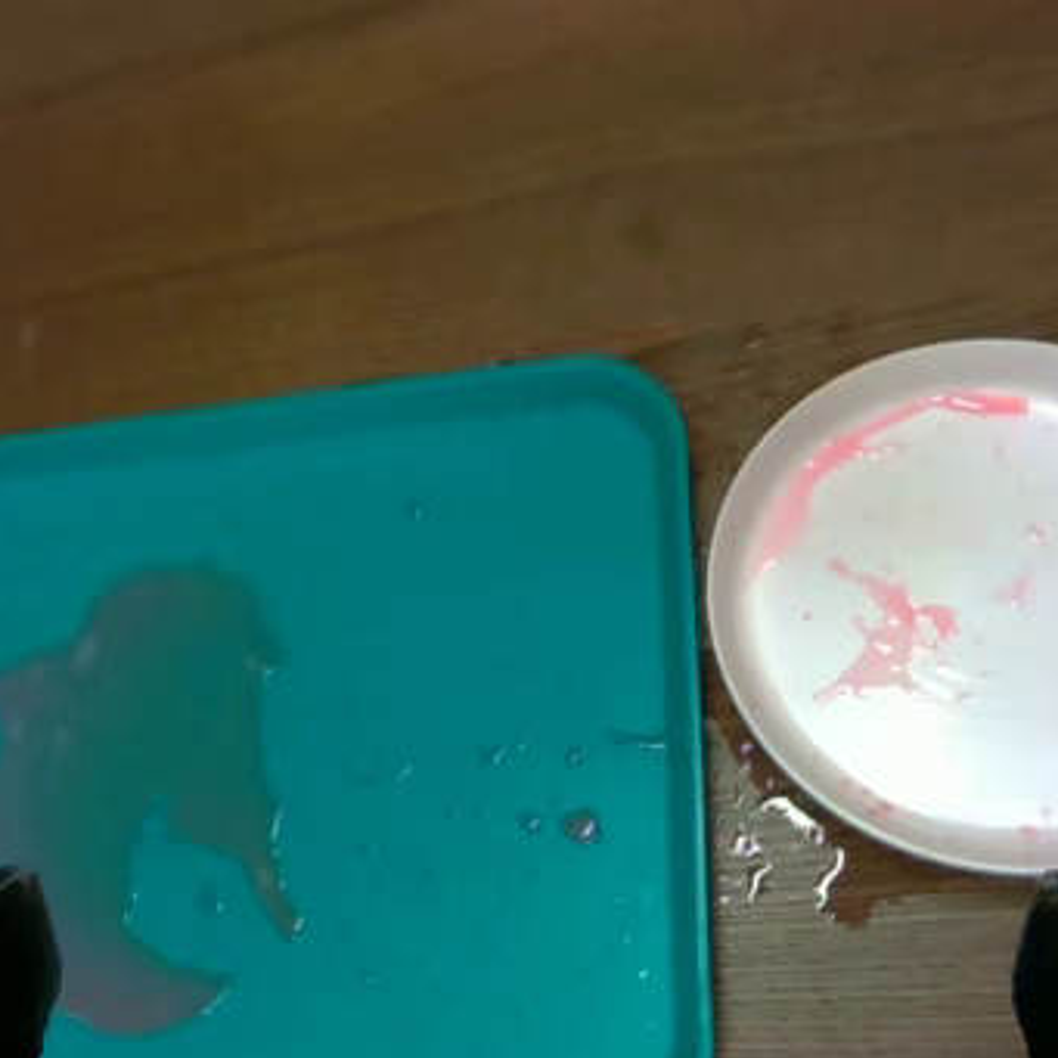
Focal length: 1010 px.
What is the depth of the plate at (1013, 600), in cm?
34.4
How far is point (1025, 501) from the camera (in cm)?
35.4
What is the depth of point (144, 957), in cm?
38.2
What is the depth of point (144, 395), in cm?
50.1
